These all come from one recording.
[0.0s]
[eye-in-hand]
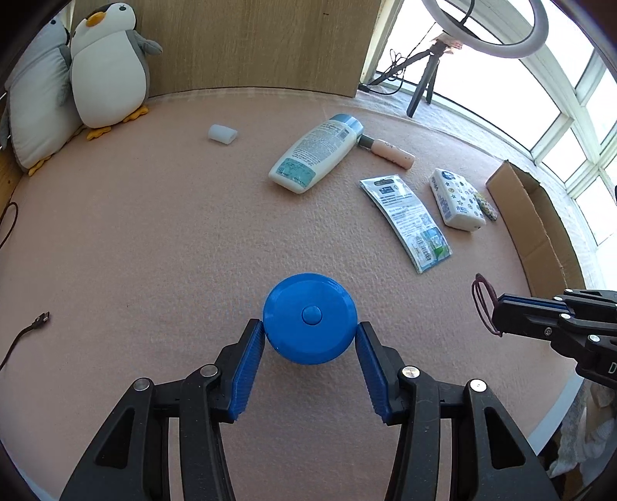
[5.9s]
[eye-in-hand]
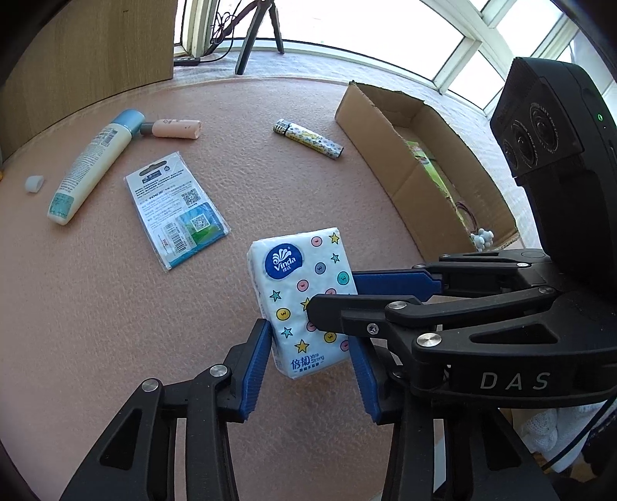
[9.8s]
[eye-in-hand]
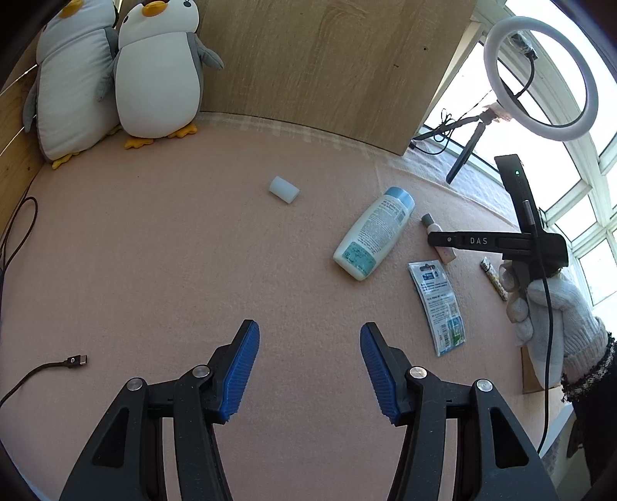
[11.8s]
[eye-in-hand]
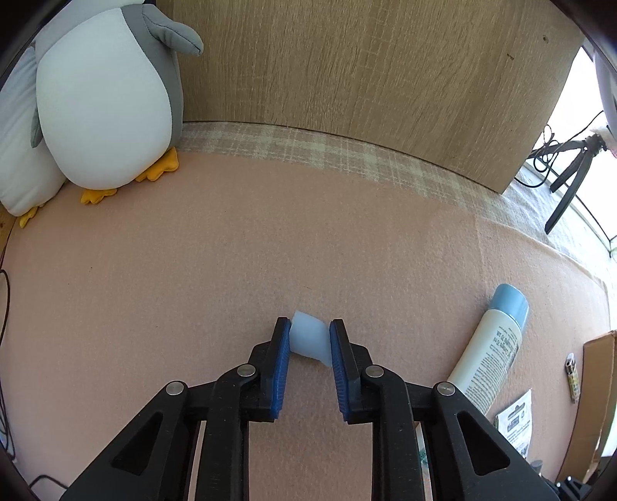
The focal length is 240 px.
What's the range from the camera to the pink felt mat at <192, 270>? 133 millimetres.
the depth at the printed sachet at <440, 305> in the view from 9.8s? 230 millimetres.
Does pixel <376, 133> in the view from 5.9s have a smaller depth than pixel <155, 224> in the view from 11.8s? Nope.
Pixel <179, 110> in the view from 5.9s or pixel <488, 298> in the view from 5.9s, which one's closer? Pixel <488, 298> in the view from 5.9s.
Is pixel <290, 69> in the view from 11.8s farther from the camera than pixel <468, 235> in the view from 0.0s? Nope.
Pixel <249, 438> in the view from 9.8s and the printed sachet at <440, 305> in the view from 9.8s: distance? 225 millimetres.
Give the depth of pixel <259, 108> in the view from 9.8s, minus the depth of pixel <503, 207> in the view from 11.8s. 107 millimetres.
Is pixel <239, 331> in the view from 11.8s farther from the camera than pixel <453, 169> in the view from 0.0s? Nope.
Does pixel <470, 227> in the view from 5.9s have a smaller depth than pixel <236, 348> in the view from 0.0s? Nope.
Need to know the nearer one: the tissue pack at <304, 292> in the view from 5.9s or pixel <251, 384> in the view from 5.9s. Pixel <251, 384> in the view from 5.9s.
